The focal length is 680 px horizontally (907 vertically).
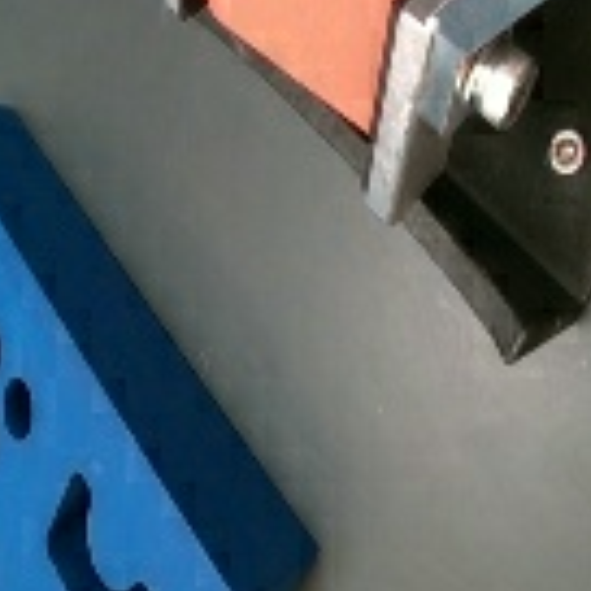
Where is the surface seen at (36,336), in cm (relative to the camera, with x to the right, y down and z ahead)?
(-10.0, 1.2, 26.0)

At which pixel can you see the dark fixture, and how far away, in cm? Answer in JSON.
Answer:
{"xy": [575, 175], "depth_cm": 19.9}

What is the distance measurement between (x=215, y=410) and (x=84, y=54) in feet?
0.469

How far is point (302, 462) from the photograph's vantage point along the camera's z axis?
0.850 feet

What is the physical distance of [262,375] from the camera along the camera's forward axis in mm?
267

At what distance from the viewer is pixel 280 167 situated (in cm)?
25.9

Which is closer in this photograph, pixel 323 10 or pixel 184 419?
pixel 323 10

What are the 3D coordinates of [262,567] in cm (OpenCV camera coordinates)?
(-1.1, 6.7, 23.3)

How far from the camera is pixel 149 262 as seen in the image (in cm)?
29.5

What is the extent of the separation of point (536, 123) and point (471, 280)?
0.212 feet

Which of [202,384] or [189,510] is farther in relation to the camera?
[202,384]

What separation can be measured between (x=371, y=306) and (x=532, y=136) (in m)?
0.069

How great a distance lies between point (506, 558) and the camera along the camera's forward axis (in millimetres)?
222

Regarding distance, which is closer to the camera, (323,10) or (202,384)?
(323,10)

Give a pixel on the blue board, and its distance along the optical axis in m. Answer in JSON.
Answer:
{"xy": [23, 480], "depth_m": 0.266}

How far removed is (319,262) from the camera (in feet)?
0.827

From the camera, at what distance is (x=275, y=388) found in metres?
0.264

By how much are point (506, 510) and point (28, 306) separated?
0.594ft

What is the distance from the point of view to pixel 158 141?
0.950 feet
